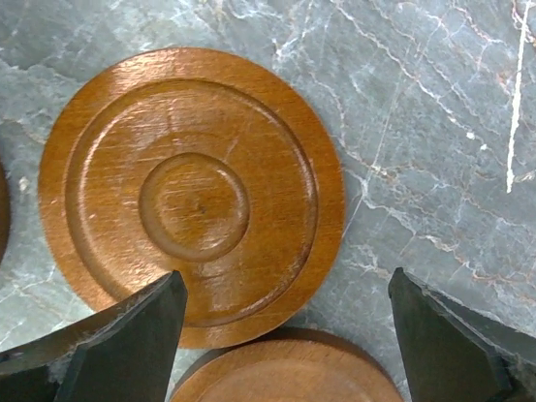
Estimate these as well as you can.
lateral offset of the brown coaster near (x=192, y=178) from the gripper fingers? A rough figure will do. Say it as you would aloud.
thirty-five millimetres to the left

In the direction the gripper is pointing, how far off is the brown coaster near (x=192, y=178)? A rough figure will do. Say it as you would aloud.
thirty-two millimetres

